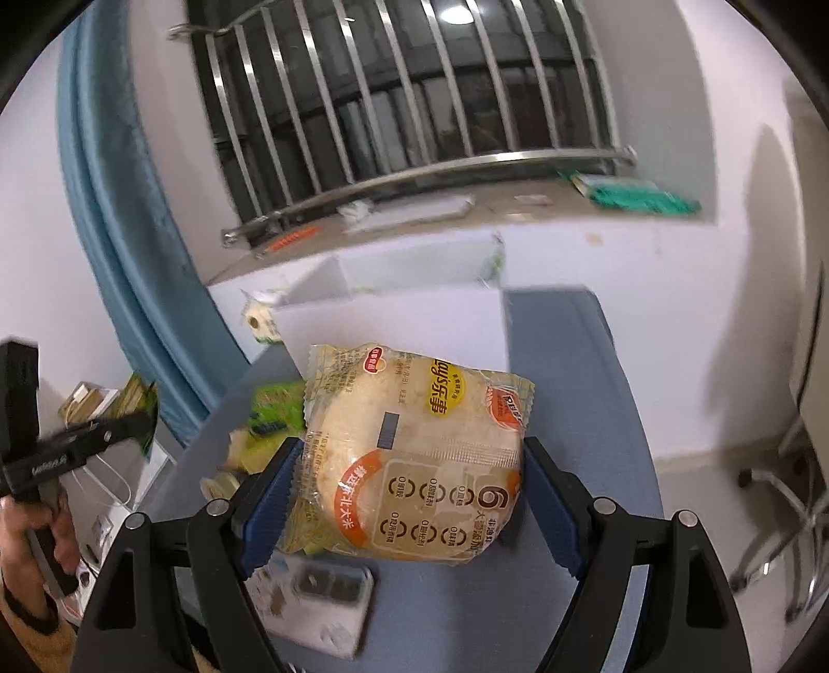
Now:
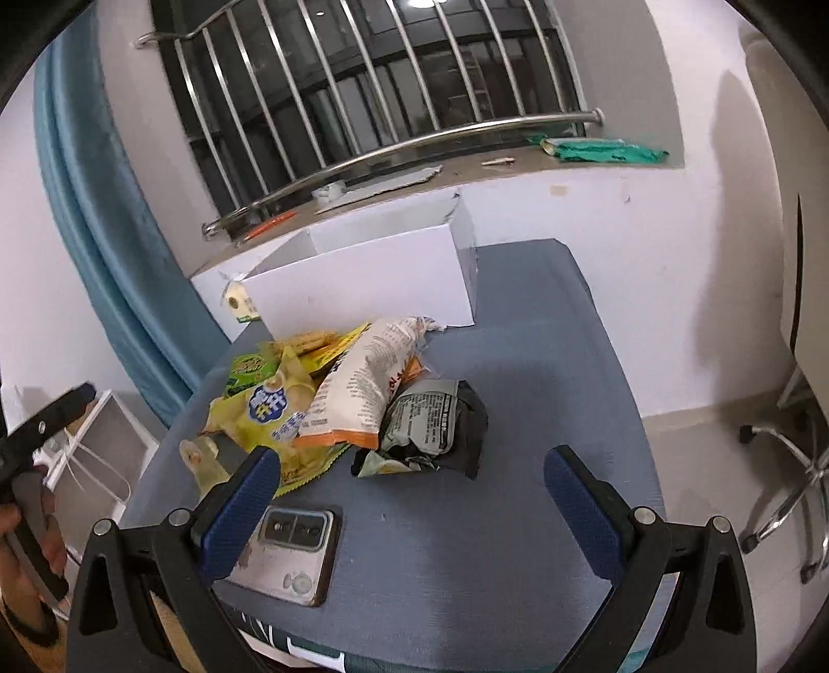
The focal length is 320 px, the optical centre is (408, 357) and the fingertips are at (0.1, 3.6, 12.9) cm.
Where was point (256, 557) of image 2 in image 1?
[290, 609]
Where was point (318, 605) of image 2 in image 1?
[356, 658]
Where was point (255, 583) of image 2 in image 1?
[291, 634]
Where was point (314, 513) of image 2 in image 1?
[352, 569]
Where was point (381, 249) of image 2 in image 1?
[423, 304]
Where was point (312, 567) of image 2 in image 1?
[351, 621]
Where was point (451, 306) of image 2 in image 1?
[486, 354]
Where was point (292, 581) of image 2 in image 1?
[330, 634]
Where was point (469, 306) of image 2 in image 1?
[505, 356]
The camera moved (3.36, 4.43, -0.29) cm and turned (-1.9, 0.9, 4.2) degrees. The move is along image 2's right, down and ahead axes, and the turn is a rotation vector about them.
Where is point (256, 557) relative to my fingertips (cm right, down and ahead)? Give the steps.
Match in image 1: (290, 609)
Lens distortion: too large to triangulate
Depth by eye ≈ 18.5 cm
Right of the camera ≈ -11.5 cm
Down from the camera ≈ 15.0 cm
From the fingertips = (right, down, depth) − fingertips = (-11.5, 15.0, 18.5) − (0.1, 3.6, 12.9) = (-11.6, 11.4, 5.6) cm
Between the fingers? no
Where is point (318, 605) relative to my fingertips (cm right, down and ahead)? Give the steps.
Match in image 1: (356, 658)
Lens distortion: too large to triangulate
Depth by eye ≈ 15.6 cm
Right of the camera ≈ -5.9 cm
Down from the camera ≈ 16.2 cm
From the fingertips = (right, down, depth) − fingertips = (-5.9, 16.2, 15.6) − (0.1, 3.6, 12.9) = (-6.0, 12.6, 2.7) cm
Between the fingers? no
